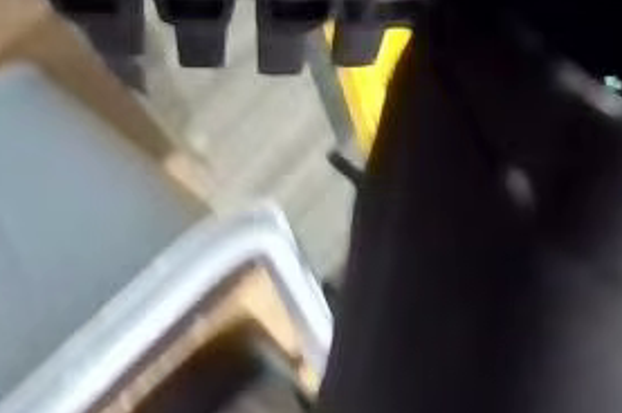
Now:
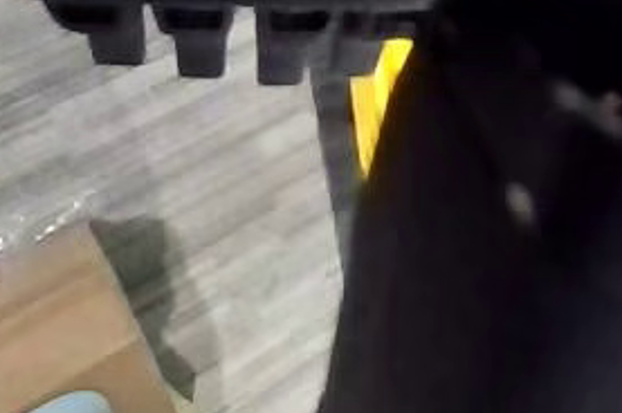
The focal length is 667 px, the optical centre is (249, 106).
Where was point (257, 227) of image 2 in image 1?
out of view
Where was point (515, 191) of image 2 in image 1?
on the gripper
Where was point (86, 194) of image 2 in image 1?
out of view
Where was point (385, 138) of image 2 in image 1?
on the gripper
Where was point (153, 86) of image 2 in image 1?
out of view
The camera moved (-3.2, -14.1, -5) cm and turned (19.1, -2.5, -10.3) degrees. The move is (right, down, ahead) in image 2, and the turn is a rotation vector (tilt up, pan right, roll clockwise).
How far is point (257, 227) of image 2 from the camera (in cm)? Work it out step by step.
In image 1: out of view, so can't triangulate
Depth ≈ 103.8 cm
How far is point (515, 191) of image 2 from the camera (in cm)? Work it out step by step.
In image 1: it moves with the camera, so can't triangulate
Depth ≈ 4.9 cm
